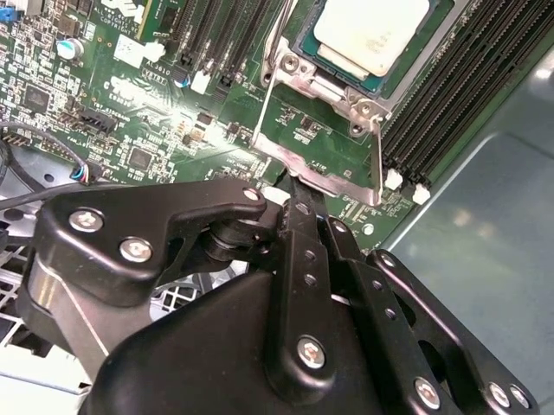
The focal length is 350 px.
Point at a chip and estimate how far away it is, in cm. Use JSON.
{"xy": [139, 159], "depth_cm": 19.6}
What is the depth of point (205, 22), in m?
0.160
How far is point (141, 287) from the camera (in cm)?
6.7
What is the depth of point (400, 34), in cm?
16.0
